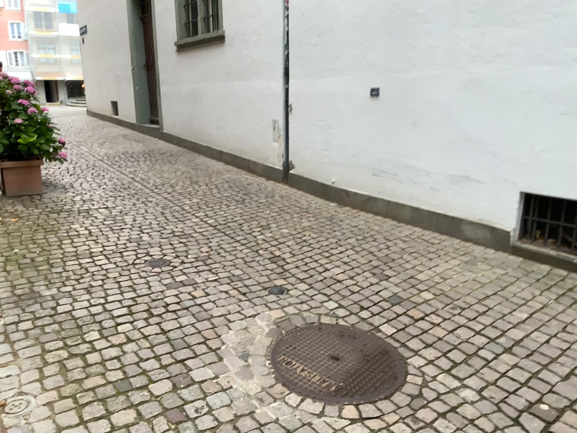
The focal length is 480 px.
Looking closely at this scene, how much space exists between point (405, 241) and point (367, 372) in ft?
6.18

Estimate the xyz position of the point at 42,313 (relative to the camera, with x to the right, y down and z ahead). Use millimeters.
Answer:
(-1438, 577, 2861)

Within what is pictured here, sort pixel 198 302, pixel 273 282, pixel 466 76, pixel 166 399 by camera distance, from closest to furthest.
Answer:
1. pixel 166 399
2. pixel 198 302
3. pixel 273 282
4. pixel 466 76

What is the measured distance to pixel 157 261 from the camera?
374 cm

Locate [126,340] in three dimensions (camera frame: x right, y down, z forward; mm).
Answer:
(-863, 678, 2627)

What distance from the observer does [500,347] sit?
266 cm

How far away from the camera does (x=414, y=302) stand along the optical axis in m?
3.18

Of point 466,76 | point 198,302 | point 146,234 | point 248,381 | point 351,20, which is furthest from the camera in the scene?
point 351,20

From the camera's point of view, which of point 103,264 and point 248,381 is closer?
point 248,381

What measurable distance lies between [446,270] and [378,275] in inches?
20.0

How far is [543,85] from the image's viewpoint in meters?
3.41

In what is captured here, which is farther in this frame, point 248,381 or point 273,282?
point 273,282

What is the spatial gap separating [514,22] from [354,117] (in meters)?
1.74

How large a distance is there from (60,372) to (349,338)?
5.06 ft

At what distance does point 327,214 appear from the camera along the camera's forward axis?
490 cm

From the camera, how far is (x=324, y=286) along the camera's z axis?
342 centimetres

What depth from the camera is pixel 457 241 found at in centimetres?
410

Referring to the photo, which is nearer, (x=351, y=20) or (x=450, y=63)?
(x=450, y=63)

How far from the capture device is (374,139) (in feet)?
15.6

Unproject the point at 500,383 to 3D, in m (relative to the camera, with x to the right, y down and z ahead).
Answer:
(1.07, 0.83, 2.38)

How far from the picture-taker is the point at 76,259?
12.2 ft

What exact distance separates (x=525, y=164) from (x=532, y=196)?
274 millimetres

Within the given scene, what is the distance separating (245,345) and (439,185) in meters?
2.44
